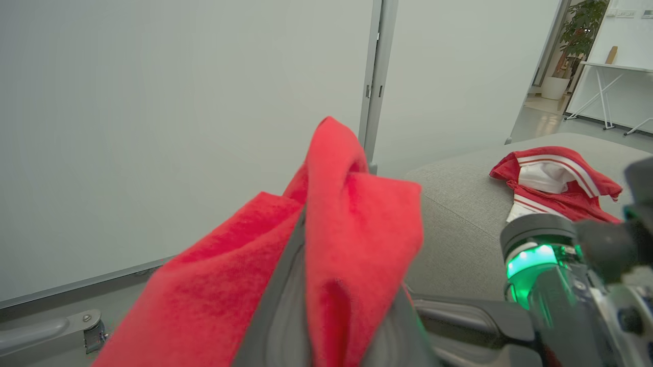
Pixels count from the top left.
grey seat pixel: <459, 214>
the surface at <504, 197> depth estimate: 0.478 meters
